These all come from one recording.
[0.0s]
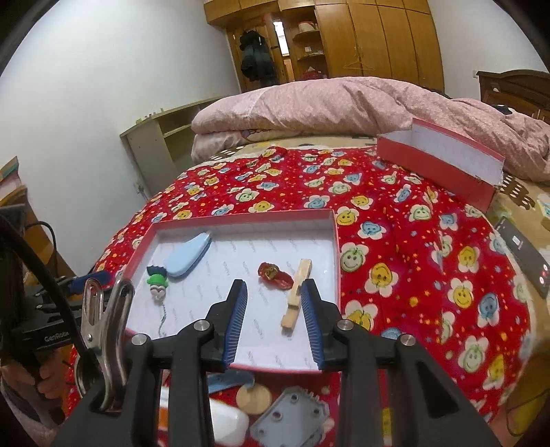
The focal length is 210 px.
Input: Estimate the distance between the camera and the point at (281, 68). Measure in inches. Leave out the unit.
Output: 93.9
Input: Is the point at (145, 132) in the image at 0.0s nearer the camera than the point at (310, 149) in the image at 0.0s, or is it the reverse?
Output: point at (310, 149) in the image at 0.0s
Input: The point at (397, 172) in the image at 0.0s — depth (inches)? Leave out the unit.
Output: 13.3
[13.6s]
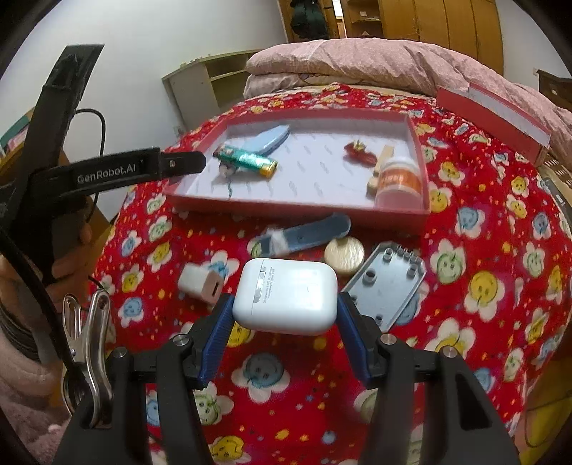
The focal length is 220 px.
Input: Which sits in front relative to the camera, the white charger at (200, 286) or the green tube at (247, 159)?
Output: white charger
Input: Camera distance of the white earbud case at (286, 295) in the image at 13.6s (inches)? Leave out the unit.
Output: 4.2
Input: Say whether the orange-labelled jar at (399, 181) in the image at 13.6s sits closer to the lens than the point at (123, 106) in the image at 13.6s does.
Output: yep
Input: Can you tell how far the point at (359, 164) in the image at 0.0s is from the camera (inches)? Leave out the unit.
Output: 15.6
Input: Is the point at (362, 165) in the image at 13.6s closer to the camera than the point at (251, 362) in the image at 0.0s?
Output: nope
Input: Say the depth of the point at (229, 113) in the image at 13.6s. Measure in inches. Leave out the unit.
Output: 19.7
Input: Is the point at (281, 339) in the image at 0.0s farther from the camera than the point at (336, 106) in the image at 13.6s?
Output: nope
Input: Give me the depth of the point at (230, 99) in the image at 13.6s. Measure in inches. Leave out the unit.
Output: 55.8
